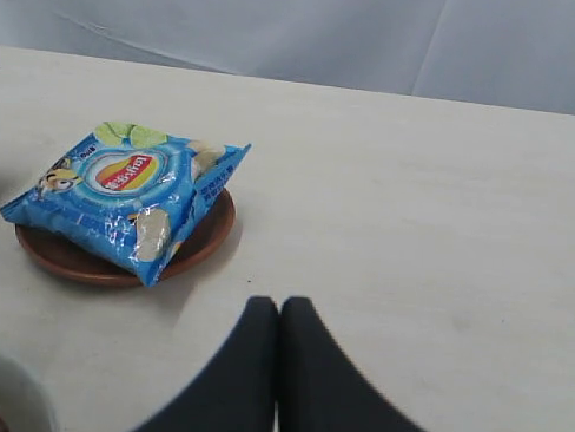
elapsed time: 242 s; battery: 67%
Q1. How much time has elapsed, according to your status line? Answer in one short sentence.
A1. The elapsed time is 242 seconds.

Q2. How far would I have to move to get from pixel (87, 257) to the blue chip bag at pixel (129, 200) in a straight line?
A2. Between pixel (87, 257) and the blue chip bag at pixel (129, 200), the distance is 5.0 centimetres.

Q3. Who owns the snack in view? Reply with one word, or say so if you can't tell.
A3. Unknown

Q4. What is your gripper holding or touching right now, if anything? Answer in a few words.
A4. Nothing, it's empty

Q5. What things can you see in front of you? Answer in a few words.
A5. Blue chip bag, brown dish, pale tabletop, gripper

